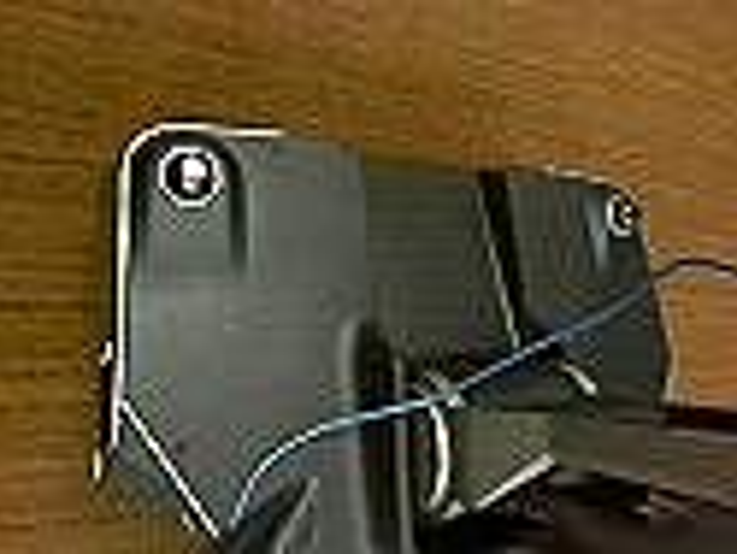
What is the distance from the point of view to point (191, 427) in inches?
17.22

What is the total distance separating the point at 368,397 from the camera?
1.578 feet

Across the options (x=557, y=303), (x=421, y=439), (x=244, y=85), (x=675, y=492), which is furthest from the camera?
(x=244, y=85)

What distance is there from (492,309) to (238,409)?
0.316 meters

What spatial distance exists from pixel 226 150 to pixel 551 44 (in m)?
0.773

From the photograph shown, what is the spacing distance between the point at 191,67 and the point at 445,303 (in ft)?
1.663

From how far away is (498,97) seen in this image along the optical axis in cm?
96.4

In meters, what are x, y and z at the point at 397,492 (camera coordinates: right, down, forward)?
(0.025, 0.181, 0.447)

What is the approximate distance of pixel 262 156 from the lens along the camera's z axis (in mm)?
518

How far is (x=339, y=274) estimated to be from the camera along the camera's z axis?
51.8cm

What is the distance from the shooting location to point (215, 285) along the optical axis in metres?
0.474

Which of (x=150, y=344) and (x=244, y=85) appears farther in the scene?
(x=244, y=85)

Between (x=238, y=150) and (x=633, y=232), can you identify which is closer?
(x=238, y=150)

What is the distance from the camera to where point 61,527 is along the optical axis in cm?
61.0

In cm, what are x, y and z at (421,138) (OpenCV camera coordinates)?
(8.0, -20.7, 79.8)

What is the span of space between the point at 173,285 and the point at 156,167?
0.104 meters

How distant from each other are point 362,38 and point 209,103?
0.284m

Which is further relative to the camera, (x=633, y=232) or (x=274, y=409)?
(x=633, y=232)

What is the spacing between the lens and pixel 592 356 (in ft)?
2.071

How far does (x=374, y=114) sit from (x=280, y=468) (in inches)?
21.52

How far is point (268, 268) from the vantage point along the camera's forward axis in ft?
1.624

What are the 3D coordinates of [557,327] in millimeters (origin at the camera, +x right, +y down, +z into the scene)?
(219, 58, 612)

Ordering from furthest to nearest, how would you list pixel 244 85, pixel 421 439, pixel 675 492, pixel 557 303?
1. pixel 244 85
2. pixel 557 303
3. pixel 421 439
4. pixel 675 492
